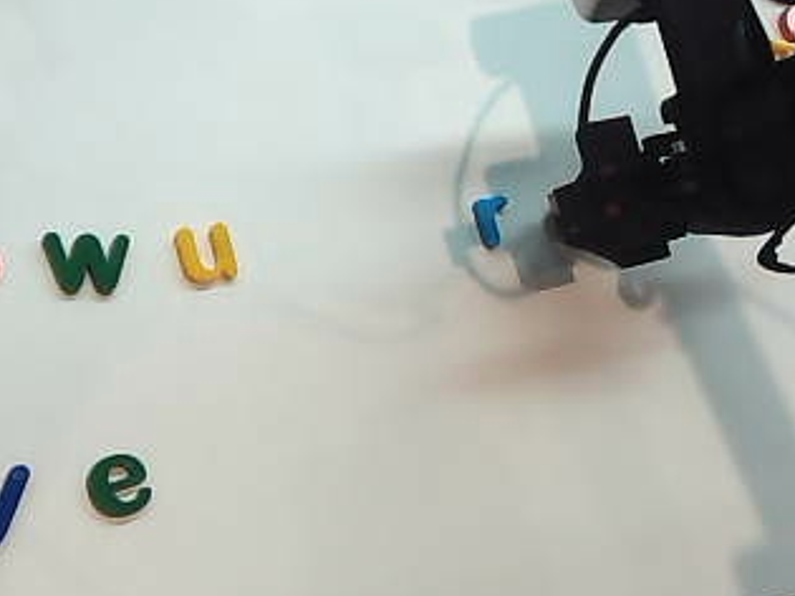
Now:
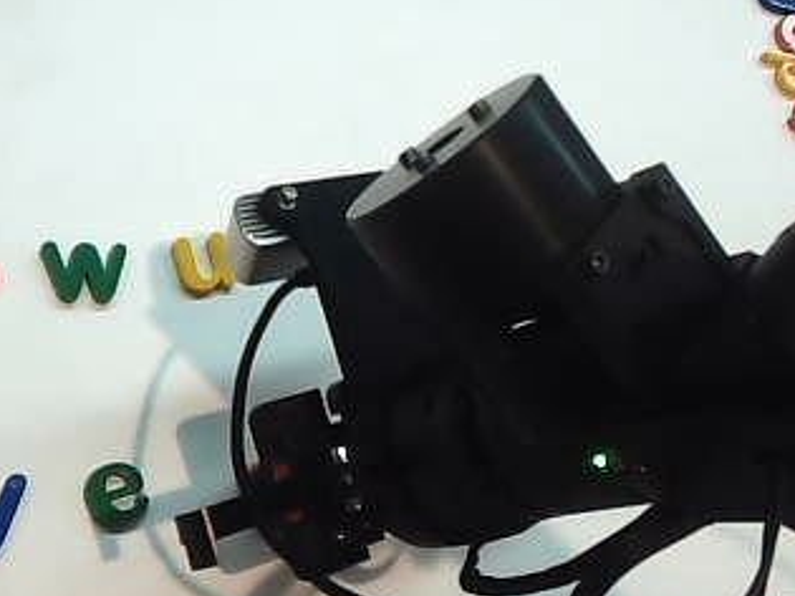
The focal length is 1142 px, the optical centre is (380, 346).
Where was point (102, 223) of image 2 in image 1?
[102, 215]
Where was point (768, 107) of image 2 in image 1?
hidden
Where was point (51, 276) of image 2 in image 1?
[53, 267]
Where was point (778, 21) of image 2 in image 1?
[782, 10]
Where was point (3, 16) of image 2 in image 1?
[4, 7]
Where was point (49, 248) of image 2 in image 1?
[51, 239]
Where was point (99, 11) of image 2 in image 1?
[101, 2]
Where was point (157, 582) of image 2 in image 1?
[163, 572]
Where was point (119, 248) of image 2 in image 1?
[122, 239]
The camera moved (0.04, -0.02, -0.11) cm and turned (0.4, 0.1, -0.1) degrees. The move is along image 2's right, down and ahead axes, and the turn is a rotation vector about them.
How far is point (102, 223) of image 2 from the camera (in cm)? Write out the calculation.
Match in image 1: (102, 215)
Lens distortion: small
Corrected for the turn = (102, 215) rotated by (-0.4, -0.1, 0.1) degrees = (100, 223)
Shift in x = 100 − 102 = -2 px, too small to triangulate
Estimated depth ≈ 45.8 cm
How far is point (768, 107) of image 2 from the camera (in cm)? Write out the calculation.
Match in image 1: hidden, so can't triangulate
Estimated depth ≈ 62.8 cm
